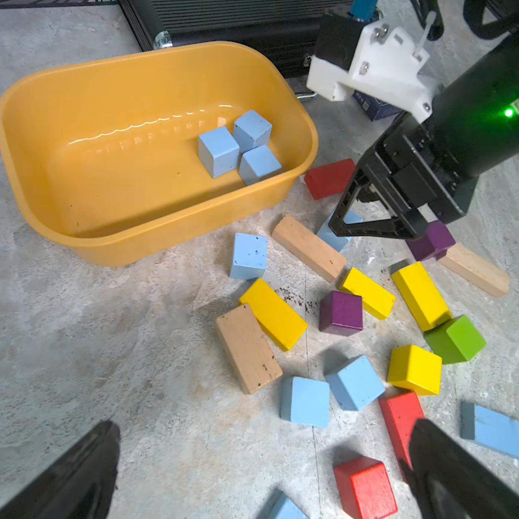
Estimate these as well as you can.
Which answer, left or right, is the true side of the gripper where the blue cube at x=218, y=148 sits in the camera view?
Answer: left
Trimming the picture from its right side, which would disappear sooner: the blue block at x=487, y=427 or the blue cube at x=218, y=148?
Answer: the blue block
